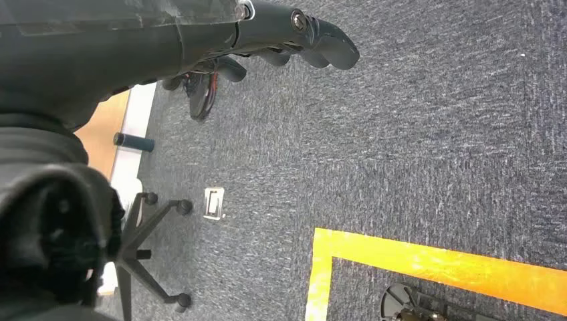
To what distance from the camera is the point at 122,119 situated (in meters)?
1.396

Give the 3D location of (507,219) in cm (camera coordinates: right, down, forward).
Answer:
(30.6, 7.7, 39.3)

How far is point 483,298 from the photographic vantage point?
0.396 metres

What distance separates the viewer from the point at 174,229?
1054 millimetres

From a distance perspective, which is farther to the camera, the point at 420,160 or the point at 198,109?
the point at 198,109

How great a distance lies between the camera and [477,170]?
0.429m

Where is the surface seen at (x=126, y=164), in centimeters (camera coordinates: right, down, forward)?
(-77.9, 0.9, 140.2)

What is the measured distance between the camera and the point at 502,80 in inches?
16.91

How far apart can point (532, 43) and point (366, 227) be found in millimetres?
378

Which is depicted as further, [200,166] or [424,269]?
[200,166]

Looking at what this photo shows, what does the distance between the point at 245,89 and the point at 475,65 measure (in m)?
0.601

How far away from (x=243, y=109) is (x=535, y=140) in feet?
2.240

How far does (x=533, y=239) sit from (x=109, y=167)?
1.546 meters

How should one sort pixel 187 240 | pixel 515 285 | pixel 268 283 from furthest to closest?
pixel 187 240
pixel 268 283
pixel 515 285

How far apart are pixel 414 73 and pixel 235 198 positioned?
55.0 cm

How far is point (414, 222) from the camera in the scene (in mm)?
478

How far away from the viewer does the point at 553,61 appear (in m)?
0.393

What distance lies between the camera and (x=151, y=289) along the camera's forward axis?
36.33 inches

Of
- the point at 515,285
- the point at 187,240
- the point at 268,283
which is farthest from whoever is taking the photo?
the point at 187,240

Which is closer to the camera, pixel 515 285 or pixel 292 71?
pixel 515 285

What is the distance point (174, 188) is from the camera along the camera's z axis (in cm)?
110.2

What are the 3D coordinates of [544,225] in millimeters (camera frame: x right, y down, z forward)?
(333, 80, 365)

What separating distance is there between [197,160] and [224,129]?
17.6 cm
